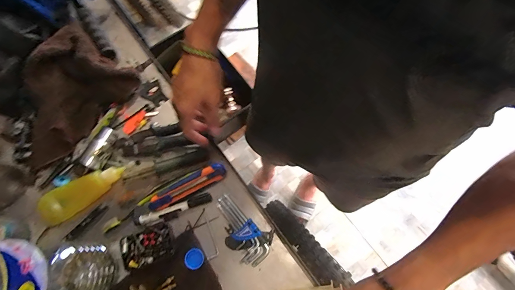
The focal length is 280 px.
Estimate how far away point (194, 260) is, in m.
0.477
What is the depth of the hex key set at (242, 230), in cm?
49.4
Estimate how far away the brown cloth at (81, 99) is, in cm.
54.5
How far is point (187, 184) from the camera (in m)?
0.505
